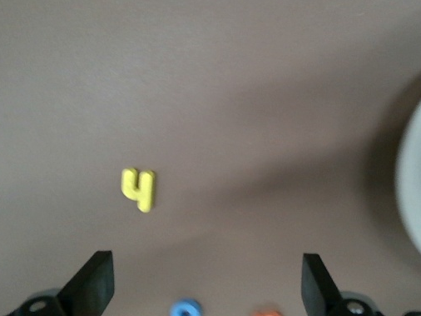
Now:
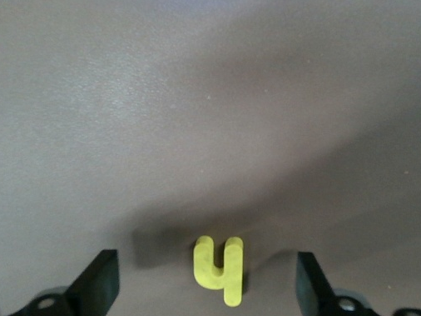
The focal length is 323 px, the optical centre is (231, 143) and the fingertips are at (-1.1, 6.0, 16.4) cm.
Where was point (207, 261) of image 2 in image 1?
[130, 181]
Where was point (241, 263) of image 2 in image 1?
[150, 184]
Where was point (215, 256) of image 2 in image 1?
[135, 178]
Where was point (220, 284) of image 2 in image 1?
[137, 197]
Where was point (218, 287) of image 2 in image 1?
[136, 198]
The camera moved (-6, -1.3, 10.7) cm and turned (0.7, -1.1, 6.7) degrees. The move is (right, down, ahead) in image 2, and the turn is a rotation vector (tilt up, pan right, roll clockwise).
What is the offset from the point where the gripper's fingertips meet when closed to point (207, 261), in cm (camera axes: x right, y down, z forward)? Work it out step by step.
In image 1: (130, 181)
Lens distortion: small
Corrected for the turn = (130, 181) rotated by (-0.7, 1.1, -6.7) degrees = (142, 196)
Parallax in x = 142 - 207 = -65 px
Pixels from centre = 142 - 231 = -89 px
Depth = (focal length * move right - pixels from centre * move ahead) / parallax = (323 * (-6) - (-89) * 10.7) / (-65) = (-1938 - (-952.3)) / (-65) = -985.7 / (-65) = 15.2 cm
Right of the camera = (x - centre x) * depth / focal length = (207 - 231) * 15.2 / 323 = -1.1 cm
Down from the camera = (y - centre y) * depth / focal length = (261 - 143) * 15.2 / 323 = 5.6 cm
From the fingertips = (right, down, depth) - fingertips = (-1.1, 5.6, 15.2) - (-1.1, 6.0, 16.4) = (0.0, -0.4, -1.2) cm
Is that point where the fingertips would close? yes
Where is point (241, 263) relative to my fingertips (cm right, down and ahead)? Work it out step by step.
In image 1: (150, 184)
Lens distortion: small
Corrected for the turn = (150, 184) rotated by (-0.7, 1.1, -6.7) degrees = (162, 197)
Parallax in x = 162 - 241 = -79 px
Pixels from centre = 162 - 231 = -69 px
Depth = (focal length * move right - pixels from centre * move ahead) / parallax = (323 * (-6) - (-69) * 10.7) / (-79) = (-1938 - (-738.3)) / (-79) = -1199.7 / (-79) = 15.2 cm
Right of the camera = (x - centre x) * depth / focal length = (241 - 231) * 15.2 / 323 = 0.5 cm
Down from the camera = (y - centre y) * depth / focal length = (263 - 143) * 15.2 / 323 = 5.6 cm
From the fingertips = (right, down, depth) - fingertips = (0.5, 5.6, 15.2) - (-1.1, 6.0, 16.4) = (1.6, -0.4, -1.2) cm
Is that point where the fingertips would close? yes
